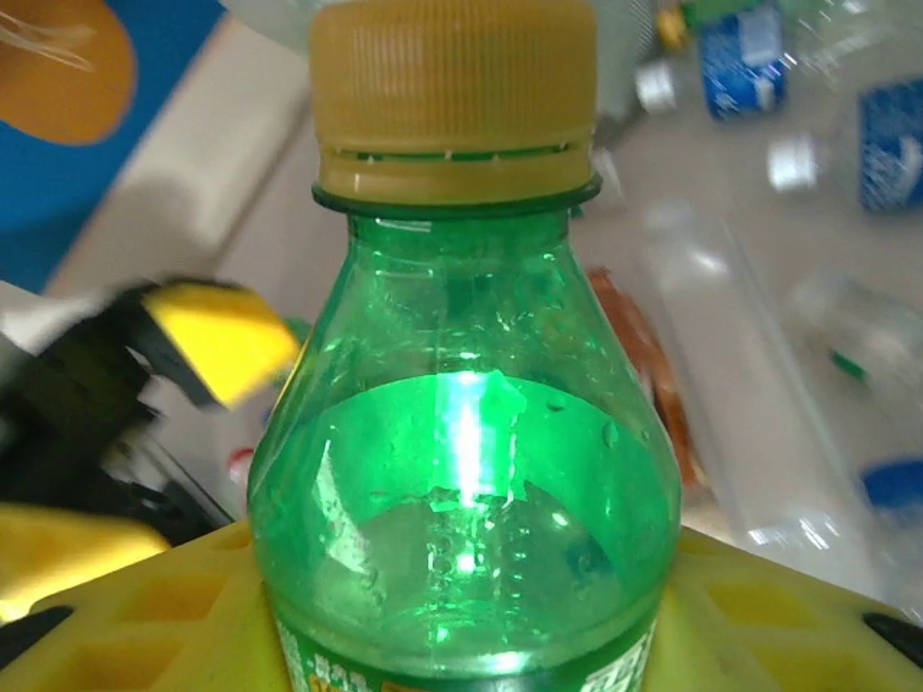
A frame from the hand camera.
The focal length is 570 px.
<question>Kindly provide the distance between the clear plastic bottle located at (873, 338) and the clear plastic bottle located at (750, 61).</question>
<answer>190 millimetres</answer>
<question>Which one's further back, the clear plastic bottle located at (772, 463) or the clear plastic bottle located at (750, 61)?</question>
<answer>the clear plastic bottle located at (750, 61)</answer>
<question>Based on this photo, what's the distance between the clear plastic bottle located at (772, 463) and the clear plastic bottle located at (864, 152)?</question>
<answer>167 millimetres</answer>
